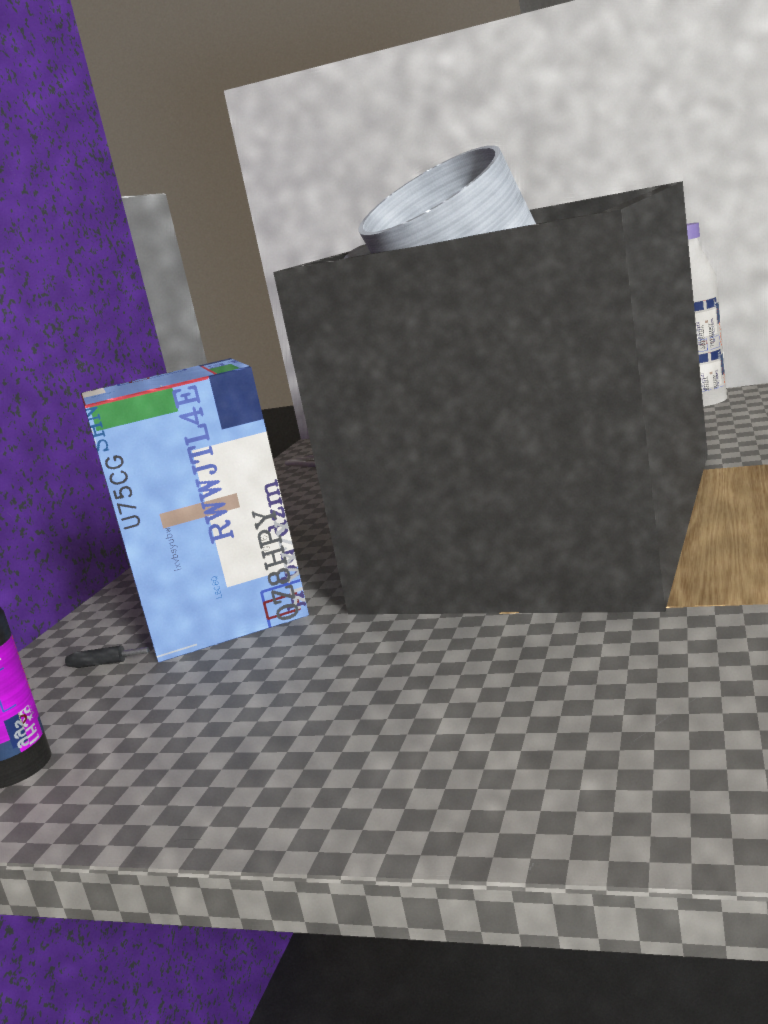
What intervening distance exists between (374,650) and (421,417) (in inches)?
5.48

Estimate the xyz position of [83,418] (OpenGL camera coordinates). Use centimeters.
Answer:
(-32.3, 10.0, -102.7)

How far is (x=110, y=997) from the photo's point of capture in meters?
0.98

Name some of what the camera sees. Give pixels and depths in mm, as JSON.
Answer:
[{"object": "plug", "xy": [101, 656], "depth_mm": 613}]

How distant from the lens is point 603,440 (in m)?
0.52

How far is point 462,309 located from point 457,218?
4.8cm

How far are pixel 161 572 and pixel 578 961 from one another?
0.93 metres

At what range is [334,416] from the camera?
57.4cm

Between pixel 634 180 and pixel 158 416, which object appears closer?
pixel 158 416

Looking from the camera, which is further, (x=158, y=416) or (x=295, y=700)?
(x=158, y=416)

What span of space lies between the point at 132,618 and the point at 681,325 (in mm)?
444

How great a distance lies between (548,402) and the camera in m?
0.52

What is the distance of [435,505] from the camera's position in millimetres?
570

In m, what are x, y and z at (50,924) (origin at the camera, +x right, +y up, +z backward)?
(-0.317, -0.393, -0.910)

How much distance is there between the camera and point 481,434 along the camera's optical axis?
1.781 feet

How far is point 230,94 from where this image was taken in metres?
1.08

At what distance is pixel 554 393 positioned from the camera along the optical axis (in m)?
0.52

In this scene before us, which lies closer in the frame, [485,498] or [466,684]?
[466,684]
